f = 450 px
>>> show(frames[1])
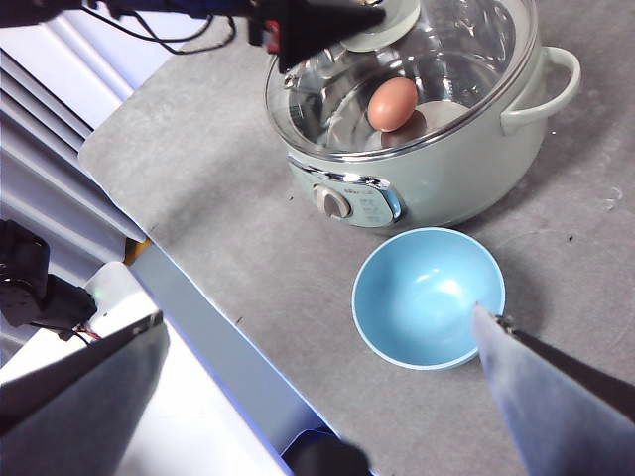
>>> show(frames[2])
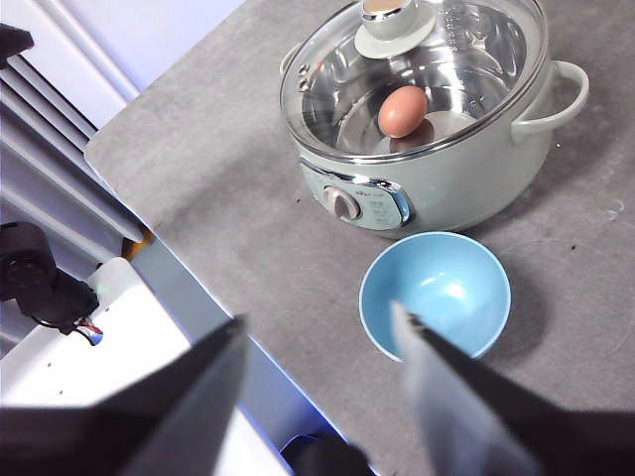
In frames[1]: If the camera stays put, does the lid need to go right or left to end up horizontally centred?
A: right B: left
B
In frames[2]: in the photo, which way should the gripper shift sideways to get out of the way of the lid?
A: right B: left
B
